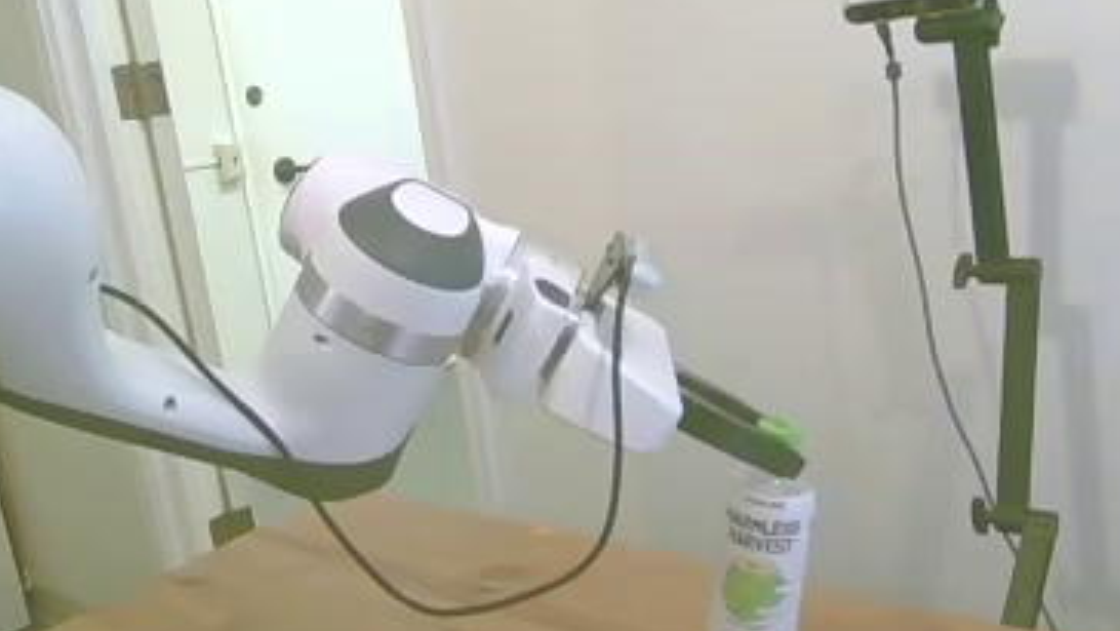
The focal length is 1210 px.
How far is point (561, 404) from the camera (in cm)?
68.1
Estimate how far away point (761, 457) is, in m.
0.758
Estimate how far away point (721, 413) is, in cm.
74.5
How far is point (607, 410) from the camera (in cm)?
67.5
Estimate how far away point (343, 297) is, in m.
0.633
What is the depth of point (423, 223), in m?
0.645
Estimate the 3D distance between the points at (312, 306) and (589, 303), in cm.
18.4
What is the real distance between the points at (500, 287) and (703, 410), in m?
0.146
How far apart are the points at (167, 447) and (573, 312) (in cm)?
24.1
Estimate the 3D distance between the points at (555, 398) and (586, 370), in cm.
2.4
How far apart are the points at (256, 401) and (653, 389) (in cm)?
21.8
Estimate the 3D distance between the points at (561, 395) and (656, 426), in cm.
5.6
